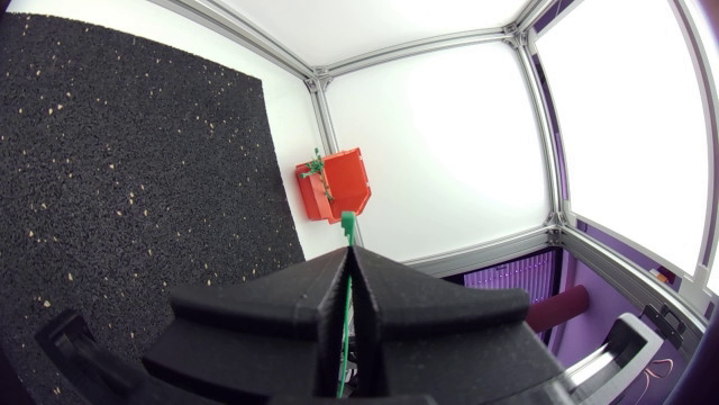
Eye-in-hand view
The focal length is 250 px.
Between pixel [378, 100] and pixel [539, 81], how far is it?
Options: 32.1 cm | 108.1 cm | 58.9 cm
58.9 cm
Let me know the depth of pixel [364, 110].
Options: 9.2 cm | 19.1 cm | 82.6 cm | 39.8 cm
82.6 cm
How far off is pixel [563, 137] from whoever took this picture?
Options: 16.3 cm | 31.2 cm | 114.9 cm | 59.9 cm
59.9 cm
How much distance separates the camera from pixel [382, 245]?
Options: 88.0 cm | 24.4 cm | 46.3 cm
88.0 cm
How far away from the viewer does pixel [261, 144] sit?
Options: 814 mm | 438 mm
438 mm
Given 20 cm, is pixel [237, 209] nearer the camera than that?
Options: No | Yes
No
